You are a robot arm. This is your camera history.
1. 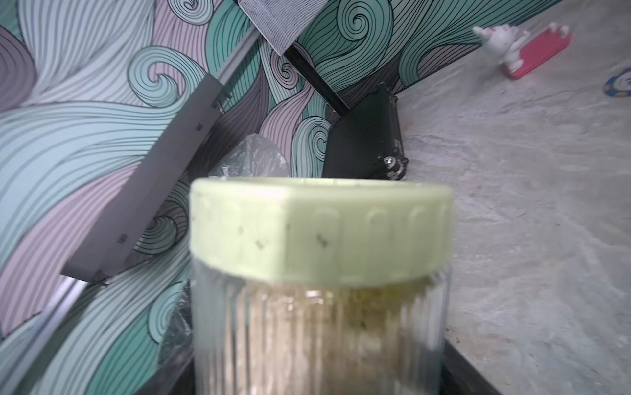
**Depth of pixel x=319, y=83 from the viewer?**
The depth is 76.5 cm.

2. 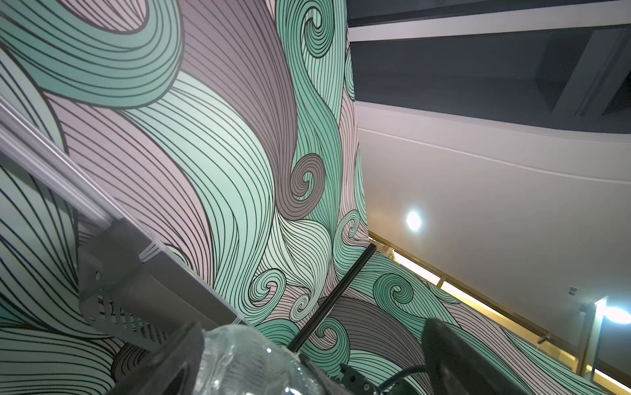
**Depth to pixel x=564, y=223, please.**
130.2 cm from the camera.

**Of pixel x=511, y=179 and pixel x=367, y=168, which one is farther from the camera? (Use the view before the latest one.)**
Pixel x=367, y=168 sits farther back.

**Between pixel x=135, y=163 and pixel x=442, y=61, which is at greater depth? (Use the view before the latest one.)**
Looks like pixel x=442, y=61.

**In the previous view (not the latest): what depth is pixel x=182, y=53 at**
Somewhere near 55.5 cm.

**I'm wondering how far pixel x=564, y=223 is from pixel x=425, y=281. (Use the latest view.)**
approx 113.5 cm

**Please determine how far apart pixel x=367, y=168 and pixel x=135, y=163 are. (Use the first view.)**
About 50.3 cm, straight-line.

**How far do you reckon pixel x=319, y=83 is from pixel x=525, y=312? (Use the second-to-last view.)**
Roughly 75.2 cm in a straight line.

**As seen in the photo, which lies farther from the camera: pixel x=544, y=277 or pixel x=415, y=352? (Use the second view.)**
Pixel x=544, y=277, I'd say.

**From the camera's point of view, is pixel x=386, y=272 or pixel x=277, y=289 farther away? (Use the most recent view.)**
Pixel x=386, y=272 is farther.

